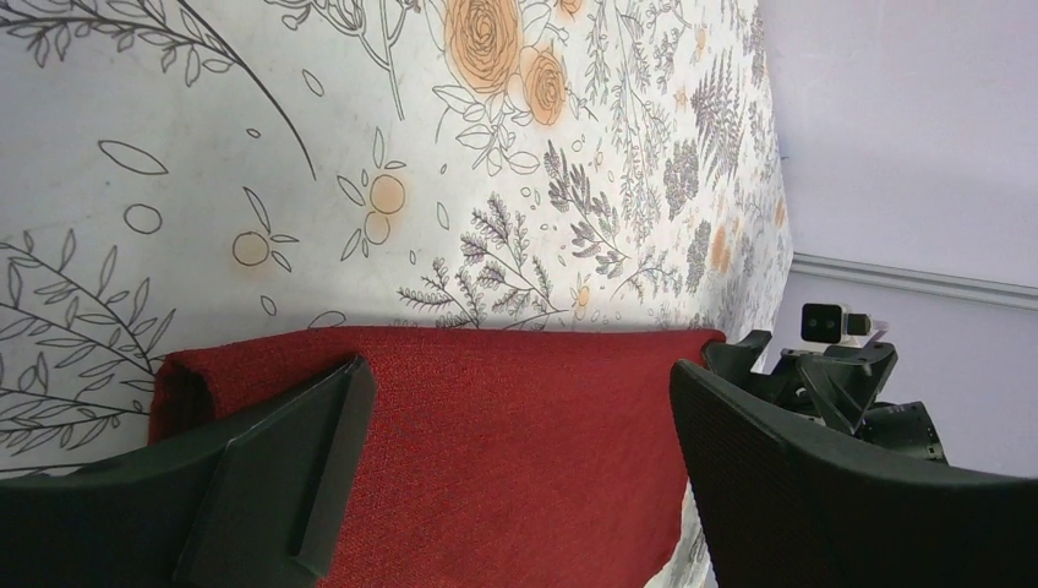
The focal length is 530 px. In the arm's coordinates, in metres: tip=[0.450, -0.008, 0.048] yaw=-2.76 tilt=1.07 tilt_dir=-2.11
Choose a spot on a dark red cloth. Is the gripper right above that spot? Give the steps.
Dark red cloth: pixel (520, 486)
Going straight down, the gripper lands at: (425, 338)
Error right in the image ≈ 0.060 m
Error up in the image ≈ -0.096 m
Image right, in the arm's axes = (cos(yaw), sin(yaw)) = (cos(-2.76), sin(-2.76)) = (-0.928, -0.372)
Image up, in the arm's axes = (-sin(yaw), cos(yaw)) = (0.372, -0.928)
Move = error right × image right + error up × image up = 0.060 × (-0.928, -0.372) + (-0.096) × (0.372, -0.928) = (-0.091, 0.067) m
Target = tip + move = (0.450, -0.008) + (-0.091, 0.067) = (0.359, 0.059) m
Length of the move = √((-0.091)² + 0.067²) = 0.113 m
Lined up (within 0.02 m)? 0.113 ≥ 0.02, so no
